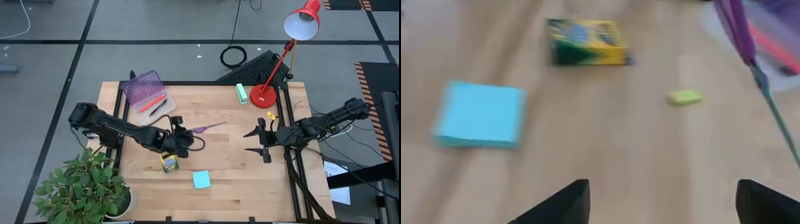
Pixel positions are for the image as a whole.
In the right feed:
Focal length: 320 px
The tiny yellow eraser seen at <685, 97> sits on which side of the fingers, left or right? right
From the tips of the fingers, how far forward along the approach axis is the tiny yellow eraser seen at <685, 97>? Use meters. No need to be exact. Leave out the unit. 0.34
